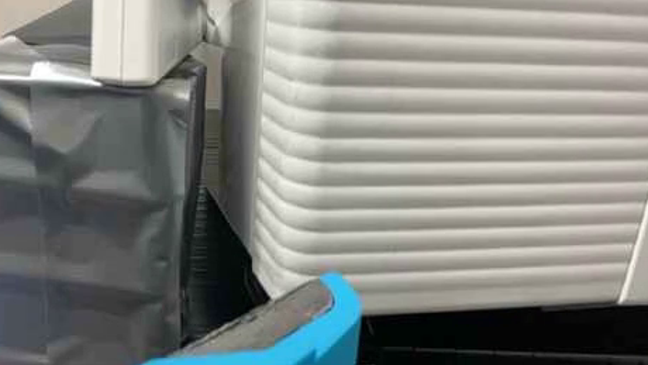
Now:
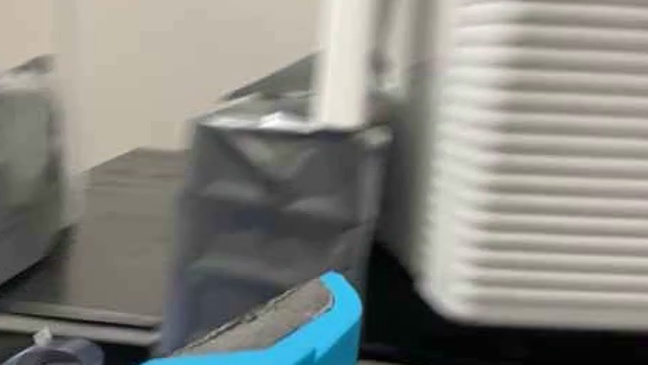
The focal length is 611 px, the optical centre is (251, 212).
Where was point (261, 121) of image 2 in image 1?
[26, 73]
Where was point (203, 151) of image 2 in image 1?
out of view
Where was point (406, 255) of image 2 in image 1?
[246, 233]
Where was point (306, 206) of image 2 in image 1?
[98, 184]
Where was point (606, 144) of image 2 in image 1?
[450, 98]
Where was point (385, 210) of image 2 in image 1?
[222, 175]
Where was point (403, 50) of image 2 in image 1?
out of view
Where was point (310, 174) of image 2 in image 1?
[100, 141]
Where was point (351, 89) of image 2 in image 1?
[140, 28]
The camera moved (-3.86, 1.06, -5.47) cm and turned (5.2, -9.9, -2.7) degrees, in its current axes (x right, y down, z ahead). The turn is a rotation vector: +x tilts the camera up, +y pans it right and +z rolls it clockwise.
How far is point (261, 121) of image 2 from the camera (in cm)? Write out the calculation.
In image 1: (26, 73)
Lens distortion: small
With the camera's turn undone = (26, 73) rotated by (-5.2, 9.9, 2.7) degrees = (147, 128)
Disparity in x = 147 - 261 = -114 px
Pixels from centre = 147 - 251 = -104 px
Depth = (focal length · move right - pixels from centre · move ahead) / disparity = (611 · (-3.86) - (-104) · (-5.47)) / (-114) = (-2358.46 - 568.88) / (-114) = -2927.34 / (-114) = 25.7 cm
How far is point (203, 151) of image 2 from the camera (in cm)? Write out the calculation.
In image 1: out of view, so can't triangulate
Depth by eye ≈ 27.0 cm
